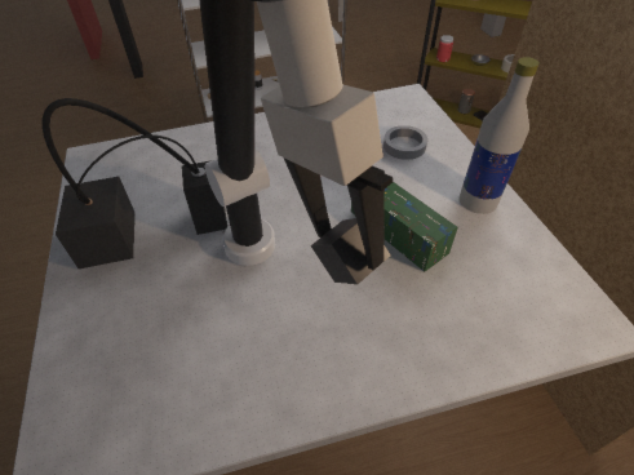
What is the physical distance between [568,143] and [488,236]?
0.49 meters

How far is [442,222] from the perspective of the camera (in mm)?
786

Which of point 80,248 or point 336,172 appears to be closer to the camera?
point 336,172

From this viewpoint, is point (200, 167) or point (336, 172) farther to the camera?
point (200, 167)

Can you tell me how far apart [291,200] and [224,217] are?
15.5cm

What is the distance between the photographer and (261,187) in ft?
2.33

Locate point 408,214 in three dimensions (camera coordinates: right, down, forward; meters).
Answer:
(0.162, -0.041, 0.799)

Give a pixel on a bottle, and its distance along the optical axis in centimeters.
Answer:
(499, 143), 77.6 centimeters

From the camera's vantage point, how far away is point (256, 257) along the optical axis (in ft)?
2.63

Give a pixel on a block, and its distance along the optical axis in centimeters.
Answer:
[344, 253], 41.2 centimeters

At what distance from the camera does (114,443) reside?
61.6 centimetres

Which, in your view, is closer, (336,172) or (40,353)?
(336,172)

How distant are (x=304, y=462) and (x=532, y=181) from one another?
107.1cm

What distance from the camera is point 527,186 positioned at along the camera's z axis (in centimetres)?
135.0

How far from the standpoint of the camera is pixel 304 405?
0.65 metres

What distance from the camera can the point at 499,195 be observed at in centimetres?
87.1

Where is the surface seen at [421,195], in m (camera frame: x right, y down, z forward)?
(0.217, -0.089, 0.938)

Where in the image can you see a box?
(416,229)

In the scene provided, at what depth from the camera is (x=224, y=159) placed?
63.7 cm

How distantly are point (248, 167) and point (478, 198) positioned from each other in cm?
46.8
